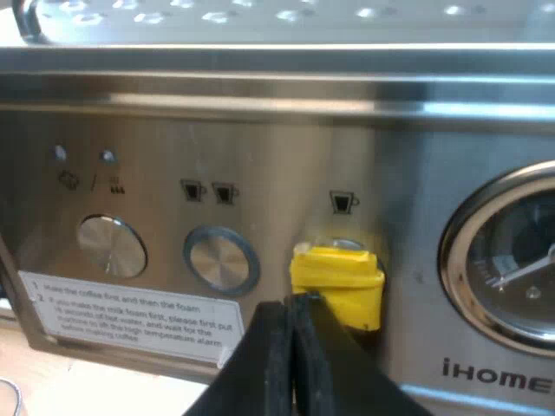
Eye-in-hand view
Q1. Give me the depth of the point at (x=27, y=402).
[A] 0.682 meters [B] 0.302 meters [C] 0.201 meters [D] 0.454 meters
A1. [D]

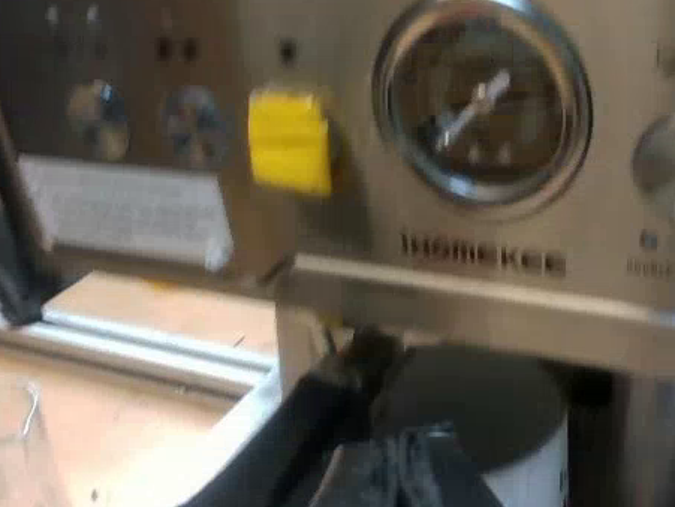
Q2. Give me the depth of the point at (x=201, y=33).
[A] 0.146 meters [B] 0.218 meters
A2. [B]

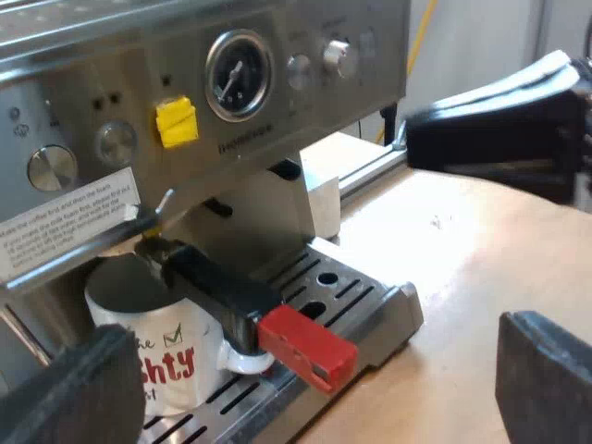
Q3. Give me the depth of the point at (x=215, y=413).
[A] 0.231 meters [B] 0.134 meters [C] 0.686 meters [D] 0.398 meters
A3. [D]

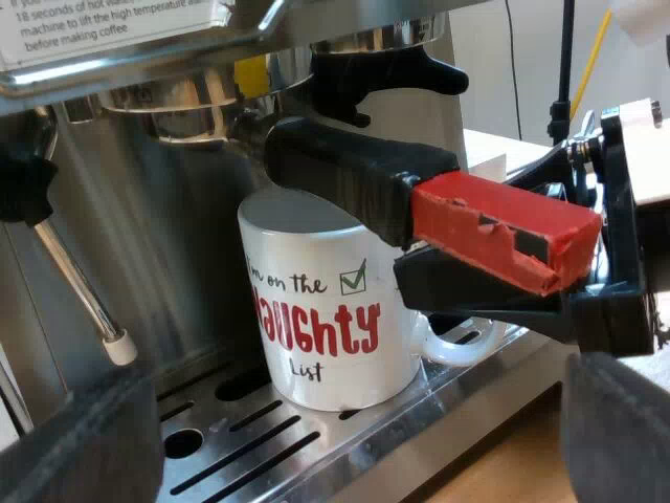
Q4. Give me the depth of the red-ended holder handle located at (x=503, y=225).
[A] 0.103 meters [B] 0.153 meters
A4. [B]

